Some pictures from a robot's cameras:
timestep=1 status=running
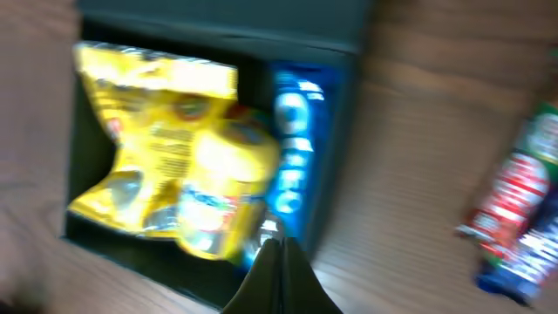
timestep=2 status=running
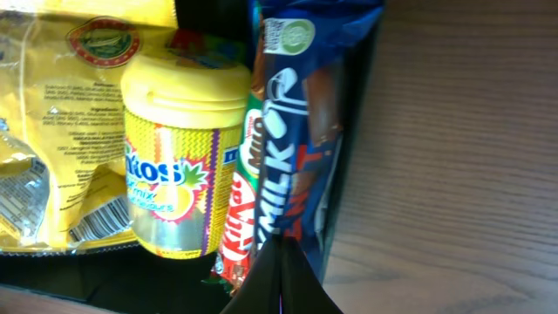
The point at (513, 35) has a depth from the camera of one hundred forty-one millimetres.
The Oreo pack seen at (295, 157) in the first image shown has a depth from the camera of two hundred two millimetres.
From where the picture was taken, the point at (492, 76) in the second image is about one hundred forty-nine millimetres away.
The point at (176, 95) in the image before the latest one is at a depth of two hundred thirteen millimetres.
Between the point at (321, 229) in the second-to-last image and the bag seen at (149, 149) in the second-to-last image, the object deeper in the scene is the point at (321, 229) in the second-to-last image.
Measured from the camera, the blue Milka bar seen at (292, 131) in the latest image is eighty-seven millimetres away.
